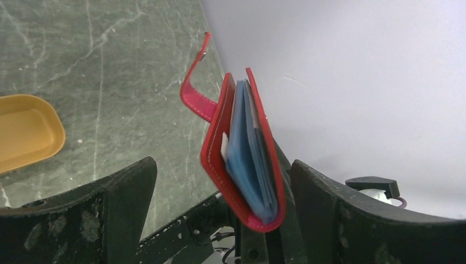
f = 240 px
Query: The gripper needs to line up with the orange tray near (33, 137); what side-to-side move does that take (centimetres)? A rough figure will do.
Result: Approximately 32cm left.
Query: Distance between end-effector fingertips and the card holder near (214, 111) (centimetres)? A rough figure will do.
Result: It's 3cm.
Query: Could you estimate how far the orange tray near (33, 137) is from the camera (centimetres)? A rough figure will do.
Result: Its depth is about 38cm.
